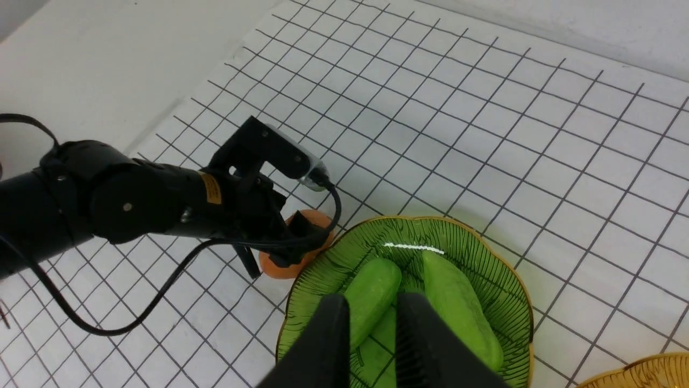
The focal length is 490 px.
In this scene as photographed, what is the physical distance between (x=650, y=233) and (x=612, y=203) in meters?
0.05

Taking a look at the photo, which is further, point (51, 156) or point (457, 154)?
point (457, 154)

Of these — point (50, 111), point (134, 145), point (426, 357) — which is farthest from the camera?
point (50, 111)

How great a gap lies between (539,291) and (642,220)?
0.420 feet

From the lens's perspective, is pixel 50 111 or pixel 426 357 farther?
pixel 50 111

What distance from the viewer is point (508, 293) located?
18.60 inches

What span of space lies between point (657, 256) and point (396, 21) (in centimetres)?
48.1

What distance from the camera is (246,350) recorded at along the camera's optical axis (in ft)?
1.80

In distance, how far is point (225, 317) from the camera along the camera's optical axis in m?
0.58

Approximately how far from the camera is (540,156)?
1.838 feet

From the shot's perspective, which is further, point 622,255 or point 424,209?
point 424,209

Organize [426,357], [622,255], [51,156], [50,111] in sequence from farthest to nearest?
[50,111], [622,255], [51,156], [426,357]

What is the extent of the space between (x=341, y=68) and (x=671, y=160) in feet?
1.45

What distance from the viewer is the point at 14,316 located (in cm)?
67.5

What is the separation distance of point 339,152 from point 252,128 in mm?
221

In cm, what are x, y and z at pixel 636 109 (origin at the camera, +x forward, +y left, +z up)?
(55.6, -31.9, 10.6)

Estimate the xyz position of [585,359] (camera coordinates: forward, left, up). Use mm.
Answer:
(447, -210, -142)

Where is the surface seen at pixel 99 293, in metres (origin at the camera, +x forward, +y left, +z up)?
(0.650, 0.338, -0.121)

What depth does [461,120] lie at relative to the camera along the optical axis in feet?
2.02

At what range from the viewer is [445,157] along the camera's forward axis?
596 mm

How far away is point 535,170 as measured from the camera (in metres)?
0.55

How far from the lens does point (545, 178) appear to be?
0.55 meters

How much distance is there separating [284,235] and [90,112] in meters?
0.57
